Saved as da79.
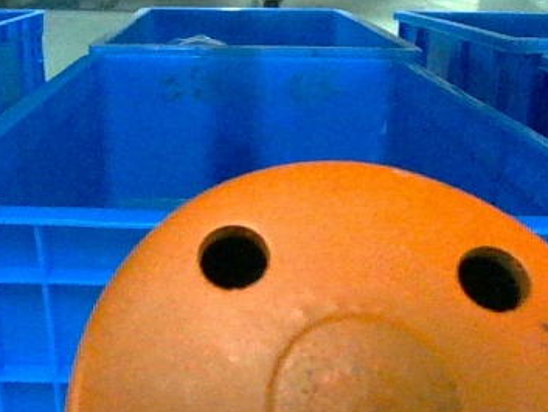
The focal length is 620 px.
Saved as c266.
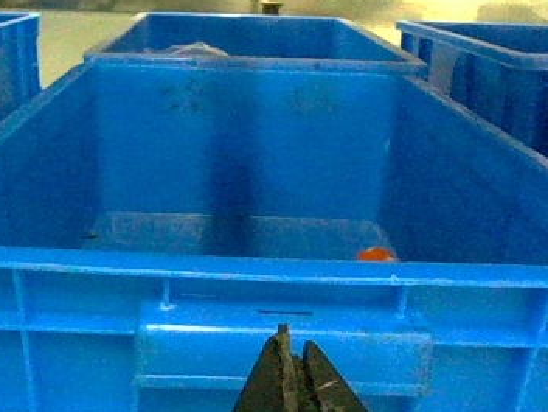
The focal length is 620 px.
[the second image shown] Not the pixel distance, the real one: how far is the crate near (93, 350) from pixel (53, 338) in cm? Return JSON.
{"estimate_cm": 1.6}

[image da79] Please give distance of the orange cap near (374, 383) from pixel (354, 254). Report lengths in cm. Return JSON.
{"estimate_cm": 1.5}

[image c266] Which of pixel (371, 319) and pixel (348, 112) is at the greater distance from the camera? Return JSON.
{"estimate": "pixel (348, 112)"}

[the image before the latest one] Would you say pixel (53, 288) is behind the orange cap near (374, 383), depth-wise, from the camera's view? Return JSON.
{"estimate": true}

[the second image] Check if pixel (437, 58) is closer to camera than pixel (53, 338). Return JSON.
{"estimate": false}

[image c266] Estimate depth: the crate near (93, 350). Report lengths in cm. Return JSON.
{"estimate_cm": 22.6}

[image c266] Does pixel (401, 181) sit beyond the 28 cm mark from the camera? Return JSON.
{"estimate": true}

